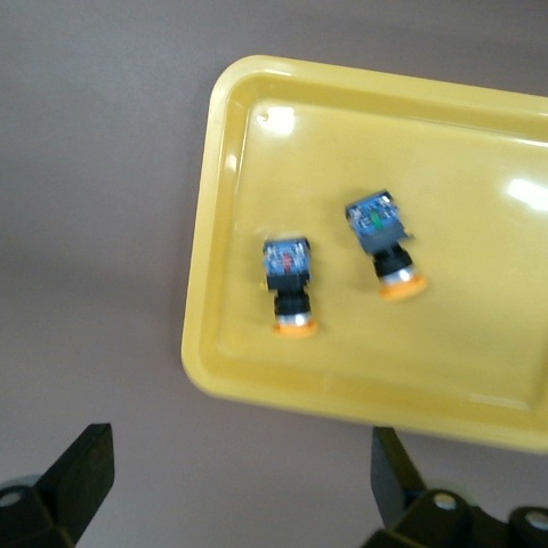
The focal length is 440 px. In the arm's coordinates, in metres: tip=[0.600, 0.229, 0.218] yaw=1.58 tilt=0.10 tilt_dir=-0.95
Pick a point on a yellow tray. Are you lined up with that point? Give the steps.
Yellow tray: pixel (513, 187)
Spot straight below the gripper: (279, 311)
Gap right in the picture ~ 0.182 m
Gap up in the picture ~ 0.093 m
Picture right, in the arm's axes = (cos(yaw), sin(yaw)) = (cos(1.58), sin(1.58)) = (-0.009, 1.000)
Picture up, in the arm's axes = (-sin(yaw), cos(yaw)) = (-1.000, -0.009)
Move = gap right * picture right + gap up * picture up = 0.182 * (-0.009, 1.000) + 0.093 * (-1.000, -0.009) = (-0.095, 0.181) m
New position = tip + move = (0.600, 0.229) + (-0.095, 0.181) = (0.505, 0.410) m
Distance to move = sqrt((-0.095)**2 + 0.181**2) = 0.204 m
Lined up (within 0.02 m)? 0.204 >= 0.02, so no
